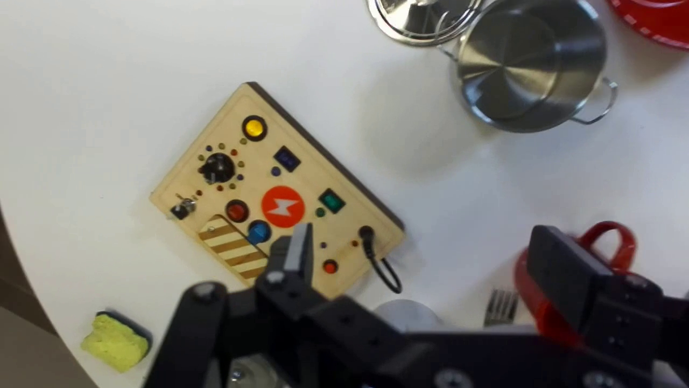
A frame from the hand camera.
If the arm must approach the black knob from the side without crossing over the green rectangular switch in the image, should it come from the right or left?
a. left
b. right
a. left
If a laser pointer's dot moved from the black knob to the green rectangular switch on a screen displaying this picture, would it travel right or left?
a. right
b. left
a. right
